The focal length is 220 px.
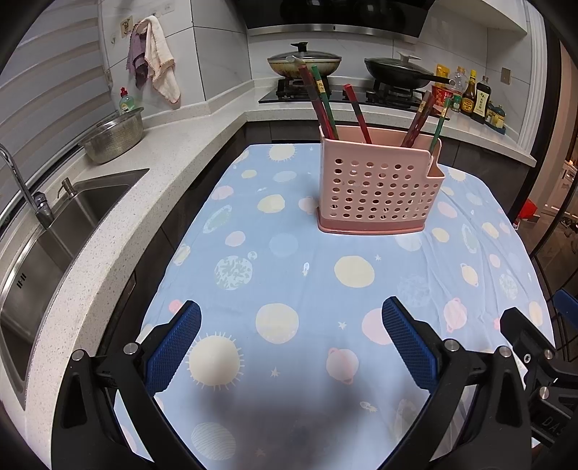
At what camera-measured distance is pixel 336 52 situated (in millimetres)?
873

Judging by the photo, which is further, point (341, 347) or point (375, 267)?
point (375, 267)

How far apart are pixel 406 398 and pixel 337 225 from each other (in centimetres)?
25.4

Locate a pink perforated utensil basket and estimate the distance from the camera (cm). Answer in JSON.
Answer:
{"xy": [379, 193], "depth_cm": 27.7}

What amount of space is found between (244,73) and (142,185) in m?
0.938

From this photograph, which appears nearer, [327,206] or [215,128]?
[327,206]

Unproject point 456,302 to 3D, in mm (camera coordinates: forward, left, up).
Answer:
(230, -228, -92)

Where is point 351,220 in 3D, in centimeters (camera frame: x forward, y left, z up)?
(31.4, -9.0, 2.1)

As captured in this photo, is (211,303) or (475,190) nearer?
(211,303)

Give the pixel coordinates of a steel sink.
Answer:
(43, 231)

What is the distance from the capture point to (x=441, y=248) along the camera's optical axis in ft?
0.971

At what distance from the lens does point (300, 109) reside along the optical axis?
2.095 feet

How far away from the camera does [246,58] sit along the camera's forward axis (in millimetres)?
920

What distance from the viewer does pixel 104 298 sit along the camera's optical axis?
0.210 metres

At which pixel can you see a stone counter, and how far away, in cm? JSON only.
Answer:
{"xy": [119, 217], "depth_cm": 30.0}

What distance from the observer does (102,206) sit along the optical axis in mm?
427

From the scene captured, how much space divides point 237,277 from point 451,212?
1.329 ft

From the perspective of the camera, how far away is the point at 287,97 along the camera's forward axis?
734 millimetres

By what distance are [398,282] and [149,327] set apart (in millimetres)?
335

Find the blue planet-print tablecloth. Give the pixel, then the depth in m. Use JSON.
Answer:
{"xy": [289, 274], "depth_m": 0.283}

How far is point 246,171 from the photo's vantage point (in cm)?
47.1
